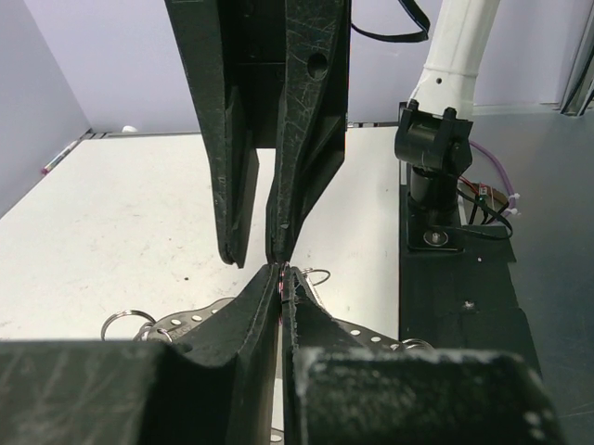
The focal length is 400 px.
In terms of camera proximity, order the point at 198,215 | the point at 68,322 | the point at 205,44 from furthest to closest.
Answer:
the point at 198,215
the point at 68,322
the point at 205,44

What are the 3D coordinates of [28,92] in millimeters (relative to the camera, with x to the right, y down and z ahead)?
(-555, -270, 823)

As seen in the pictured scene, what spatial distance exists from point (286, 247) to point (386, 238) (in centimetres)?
40.8

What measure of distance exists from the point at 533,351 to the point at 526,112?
0.512 metres

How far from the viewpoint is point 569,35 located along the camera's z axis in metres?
0.668

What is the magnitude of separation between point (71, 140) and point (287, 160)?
962 mm

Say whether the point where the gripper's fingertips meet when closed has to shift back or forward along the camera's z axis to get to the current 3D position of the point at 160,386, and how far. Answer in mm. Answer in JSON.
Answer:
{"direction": "back", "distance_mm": 113}

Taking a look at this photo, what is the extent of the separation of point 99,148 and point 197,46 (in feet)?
2.715

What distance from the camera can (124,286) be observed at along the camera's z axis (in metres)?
0.552

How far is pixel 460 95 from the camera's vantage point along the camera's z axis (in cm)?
45.0

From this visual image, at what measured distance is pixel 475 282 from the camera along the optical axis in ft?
1.537

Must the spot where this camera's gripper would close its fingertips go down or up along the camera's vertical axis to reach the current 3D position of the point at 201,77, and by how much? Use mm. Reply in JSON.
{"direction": "up", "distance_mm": 77}

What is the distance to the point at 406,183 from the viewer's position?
0.634 metres

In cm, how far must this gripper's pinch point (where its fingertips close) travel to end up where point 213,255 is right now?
43.9

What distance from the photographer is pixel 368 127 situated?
0.808 meters

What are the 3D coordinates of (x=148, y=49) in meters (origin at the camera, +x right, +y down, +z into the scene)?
(-0.308, -0.358, 0.829)

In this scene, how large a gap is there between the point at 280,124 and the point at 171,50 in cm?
77.3

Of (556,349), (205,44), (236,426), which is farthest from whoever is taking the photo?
(556,349)

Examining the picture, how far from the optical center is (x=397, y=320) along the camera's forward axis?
1.474 ft

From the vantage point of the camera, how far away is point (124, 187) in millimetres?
741

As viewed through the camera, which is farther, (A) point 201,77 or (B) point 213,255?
(B) point 213,255

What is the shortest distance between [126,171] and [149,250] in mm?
262

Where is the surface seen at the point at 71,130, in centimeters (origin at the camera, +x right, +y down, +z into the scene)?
(-53.2, -21.7, 94.0)

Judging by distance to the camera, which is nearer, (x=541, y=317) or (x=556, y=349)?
(x=556, y=349)

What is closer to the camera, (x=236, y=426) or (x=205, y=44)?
(x=236, y=426)

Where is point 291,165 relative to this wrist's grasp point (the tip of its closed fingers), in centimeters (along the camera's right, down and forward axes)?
(0.4, -4.1, 1.0)

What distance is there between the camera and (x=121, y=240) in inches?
24.71
